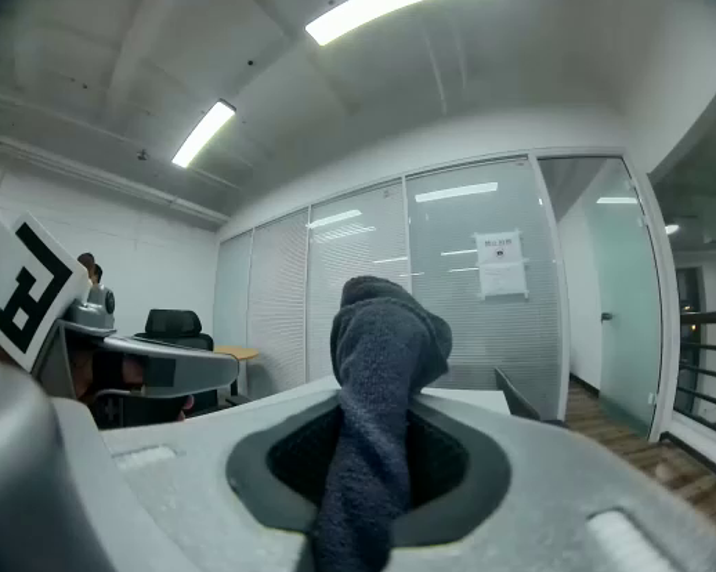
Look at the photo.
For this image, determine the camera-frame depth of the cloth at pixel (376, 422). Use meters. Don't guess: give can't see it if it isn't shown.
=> About 0.07 m
